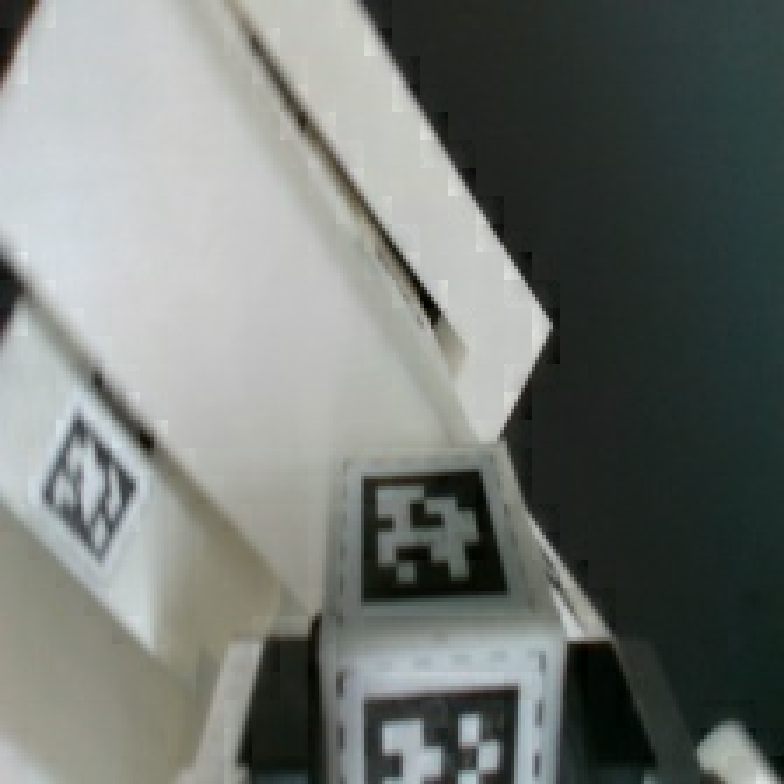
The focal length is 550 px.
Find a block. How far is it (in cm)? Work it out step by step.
Position in the image: (442, 645)
Endpoints: (323, 614), (554, 614)
Apparent size = 554 - 323 = 231 px
Real size ≈ 2.8 cm
Distance = focal length * real size / apparent size = 550 * 2.8 / 231 = 6.7 cm
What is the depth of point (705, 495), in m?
0.24
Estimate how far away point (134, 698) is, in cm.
12.0
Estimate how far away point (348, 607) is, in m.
0.07
